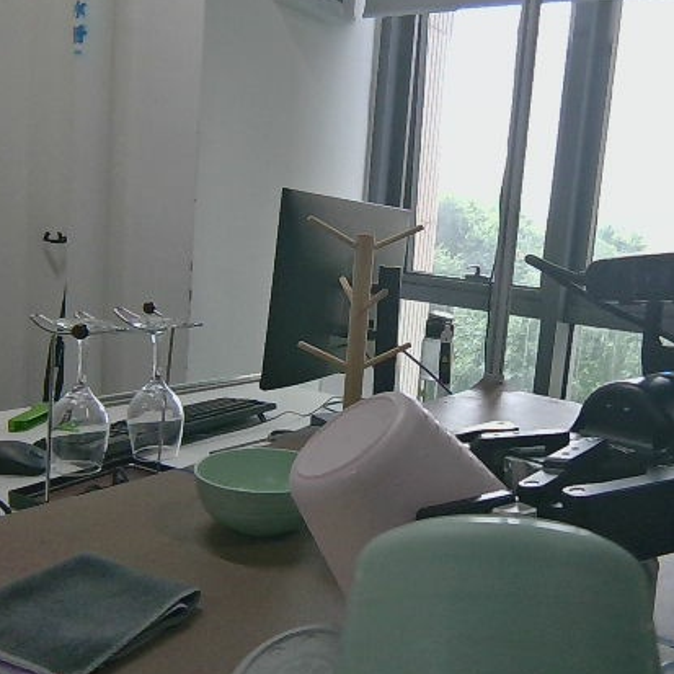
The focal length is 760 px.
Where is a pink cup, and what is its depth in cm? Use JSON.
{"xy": [382, 474], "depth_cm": 27.1}
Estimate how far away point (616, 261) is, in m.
0.397
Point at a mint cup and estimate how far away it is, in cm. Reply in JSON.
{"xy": [495, 620], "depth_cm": 11.3}
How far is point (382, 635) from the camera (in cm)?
11.8
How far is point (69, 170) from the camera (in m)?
2.567
